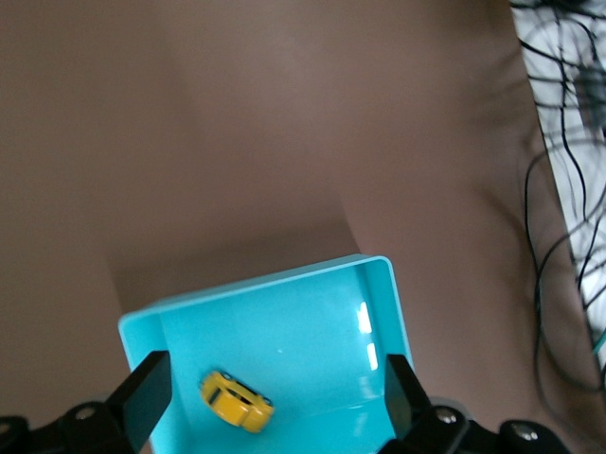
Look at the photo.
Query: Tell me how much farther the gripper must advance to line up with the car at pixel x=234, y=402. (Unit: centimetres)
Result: 30.3
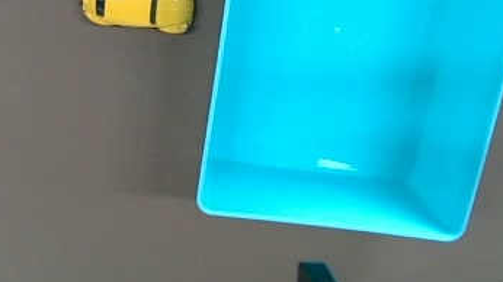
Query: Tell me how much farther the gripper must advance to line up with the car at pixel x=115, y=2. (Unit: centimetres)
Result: 36.7
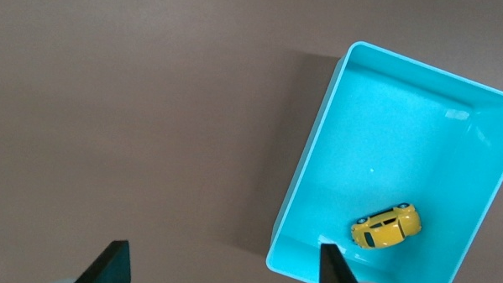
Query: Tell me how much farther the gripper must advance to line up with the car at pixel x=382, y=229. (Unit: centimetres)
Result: 30.9
